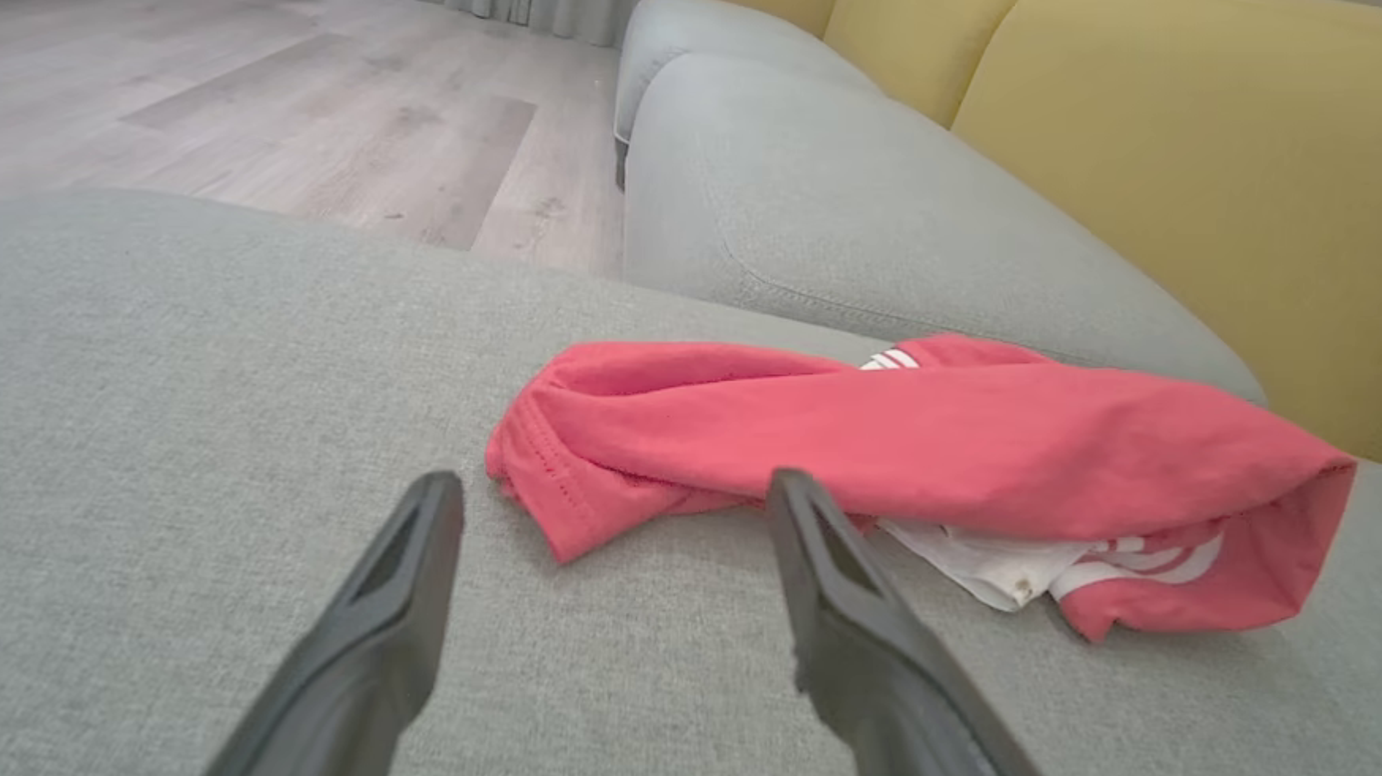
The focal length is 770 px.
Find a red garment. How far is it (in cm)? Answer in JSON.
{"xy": [1008, 443], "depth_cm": 26.5}
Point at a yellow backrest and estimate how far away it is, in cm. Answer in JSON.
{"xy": [1338, 158], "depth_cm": 72.6}
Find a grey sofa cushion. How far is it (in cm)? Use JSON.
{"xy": [818, 210], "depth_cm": 71.6}
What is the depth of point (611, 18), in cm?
341.0
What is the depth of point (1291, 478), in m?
0.247
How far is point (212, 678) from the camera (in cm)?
18.9
